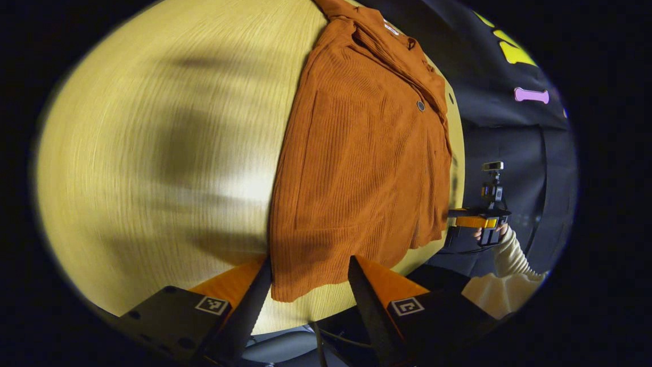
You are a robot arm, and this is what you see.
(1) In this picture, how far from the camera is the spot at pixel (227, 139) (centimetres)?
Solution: 11.9 centimetres.
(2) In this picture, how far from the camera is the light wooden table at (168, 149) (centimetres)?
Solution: 9.1 centimetres.
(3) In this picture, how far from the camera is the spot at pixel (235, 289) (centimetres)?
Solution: 8.1 centimetres.
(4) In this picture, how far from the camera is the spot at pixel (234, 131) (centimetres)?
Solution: 12.1 centimetres.
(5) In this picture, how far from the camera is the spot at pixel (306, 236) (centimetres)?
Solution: 16.0 centimetres.
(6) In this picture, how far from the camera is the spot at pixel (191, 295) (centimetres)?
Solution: 5.7 centimetres.
